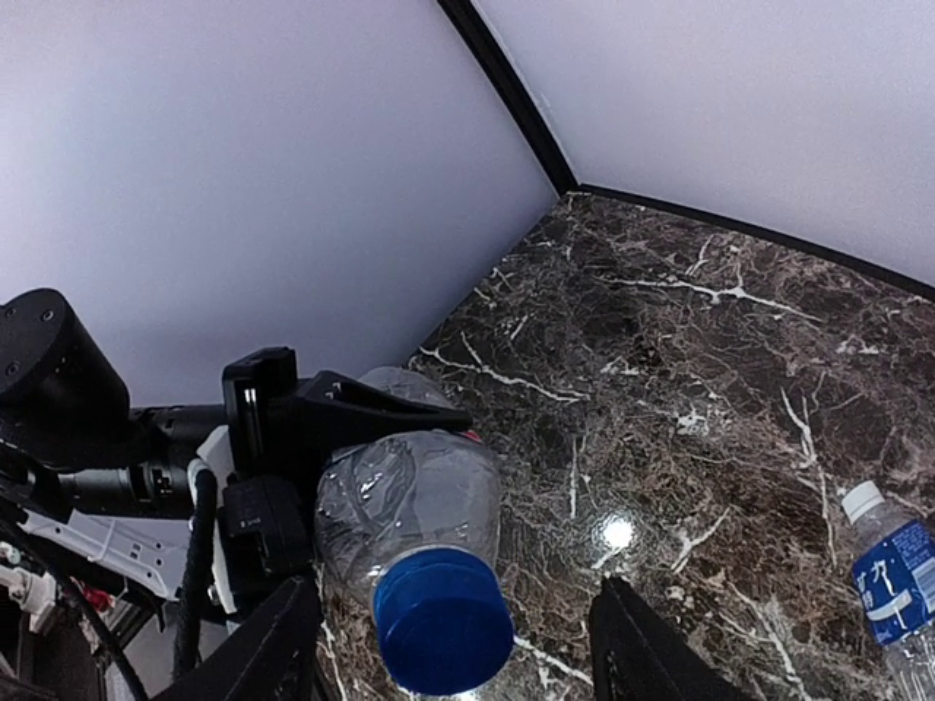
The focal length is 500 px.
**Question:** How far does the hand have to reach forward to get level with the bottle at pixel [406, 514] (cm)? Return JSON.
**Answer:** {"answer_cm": 5.0}

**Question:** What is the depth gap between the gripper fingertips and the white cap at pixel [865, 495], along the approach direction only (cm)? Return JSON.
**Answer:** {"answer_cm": 13.3}

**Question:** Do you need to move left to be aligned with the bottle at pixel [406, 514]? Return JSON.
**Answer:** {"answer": true}

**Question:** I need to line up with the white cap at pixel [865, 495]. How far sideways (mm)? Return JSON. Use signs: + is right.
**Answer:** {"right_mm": 295}

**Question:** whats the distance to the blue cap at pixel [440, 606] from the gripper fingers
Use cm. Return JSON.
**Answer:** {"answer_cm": 0.4}

